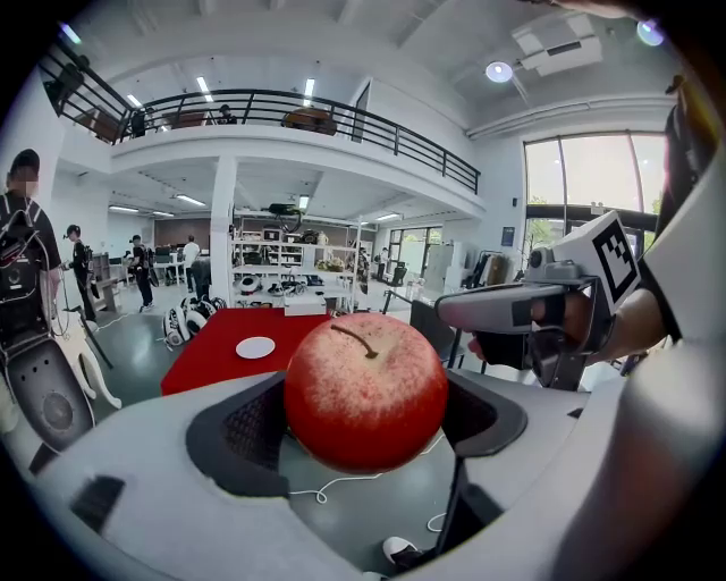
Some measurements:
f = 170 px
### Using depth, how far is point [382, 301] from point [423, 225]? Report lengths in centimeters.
312.6

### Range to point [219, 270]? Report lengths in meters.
2.019

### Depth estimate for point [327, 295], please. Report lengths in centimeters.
281.9

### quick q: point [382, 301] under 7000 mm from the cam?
yes

